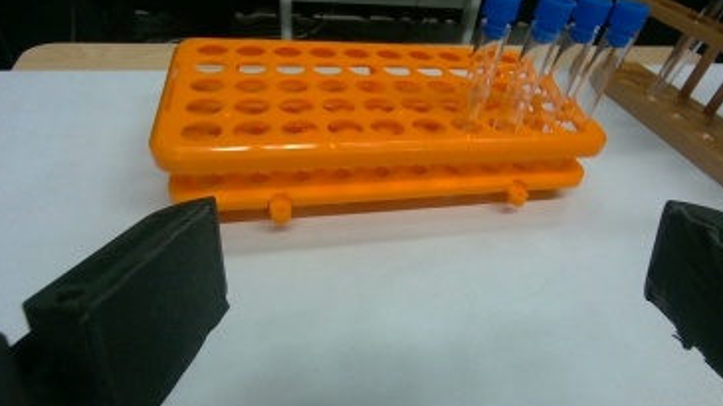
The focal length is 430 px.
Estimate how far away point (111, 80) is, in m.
0.313
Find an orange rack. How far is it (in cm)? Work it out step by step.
Position in the image: (302, 123)
Opposite edges: (153, 127), (603, 142)
Span in the image = sqrt((603 - 153)^2 + (142 - 127)^2) = 450 px
Physical span: about 23.9 cm
Depth = focal length * physical span / span in the image = 430 * 23.9 / 450 = 22.8 cm
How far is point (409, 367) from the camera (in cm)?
17.9
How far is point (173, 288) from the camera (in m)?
0.070
